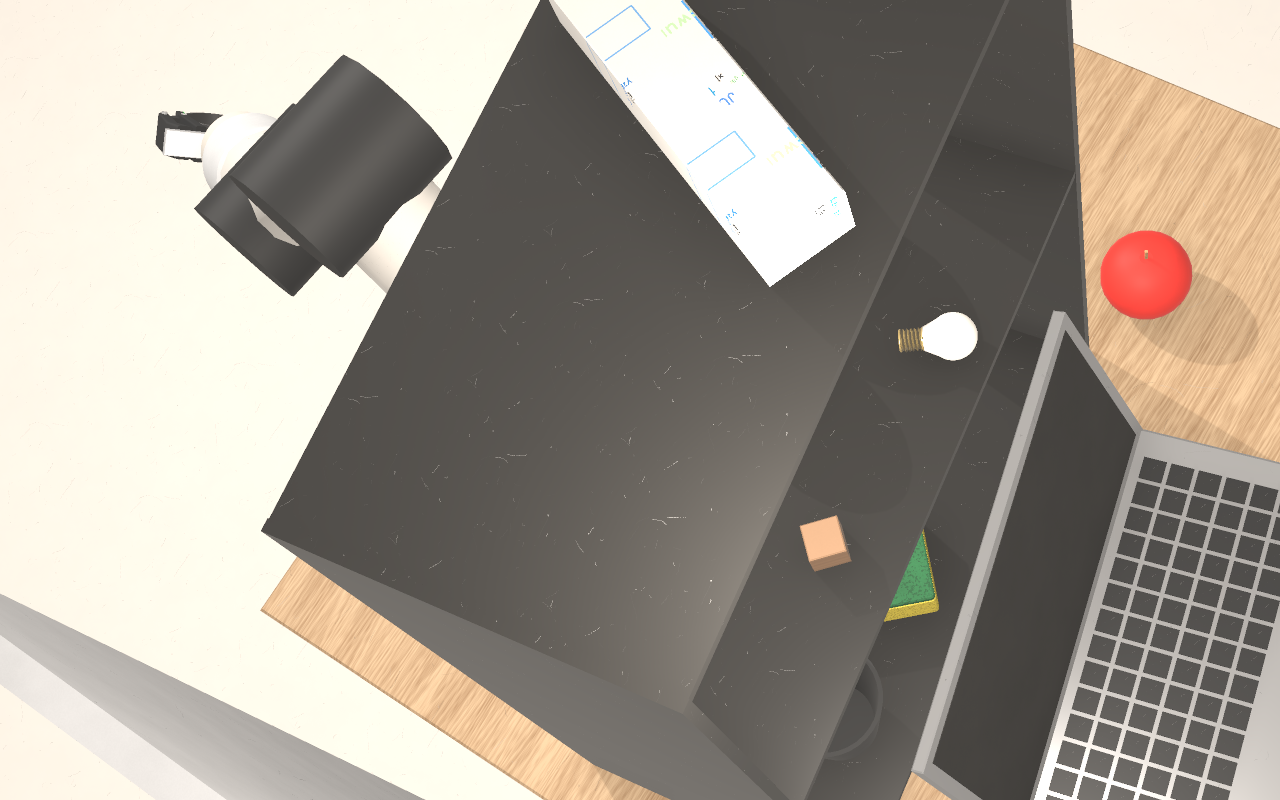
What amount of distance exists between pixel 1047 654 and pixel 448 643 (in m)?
0.473

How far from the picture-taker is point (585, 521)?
0.799 meters

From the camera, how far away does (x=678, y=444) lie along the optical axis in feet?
2.630

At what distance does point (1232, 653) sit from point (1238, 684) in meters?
0.021

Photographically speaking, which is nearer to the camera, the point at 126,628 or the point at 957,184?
the point at 957,184

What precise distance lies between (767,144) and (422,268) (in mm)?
172

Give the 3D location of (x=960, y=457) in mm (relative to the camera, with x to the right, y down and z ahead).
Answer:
(232, 42, 1361)

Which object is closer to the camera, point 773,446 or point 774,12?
point 773,446

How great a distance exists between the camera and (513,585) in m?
0.796

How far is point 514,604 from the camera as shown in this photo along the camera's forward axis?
793 mm

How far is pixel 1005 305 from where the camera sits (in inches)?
43.00

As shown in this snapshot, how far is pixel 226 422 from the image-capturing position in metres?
2.568

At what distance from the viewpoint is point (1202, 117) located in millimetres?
1419

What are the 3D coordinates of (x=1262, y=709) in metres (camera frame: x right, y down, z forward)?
(0.411, 0.204, 1.244)

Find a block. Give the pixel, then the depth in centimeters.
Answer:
(825, 543), 104.4 centimeters

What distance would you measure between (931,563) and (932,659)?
0.228 ft

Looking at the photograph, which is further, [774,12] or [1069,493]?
[1069,493]

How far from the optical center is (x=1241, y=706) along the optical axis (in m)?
1.247
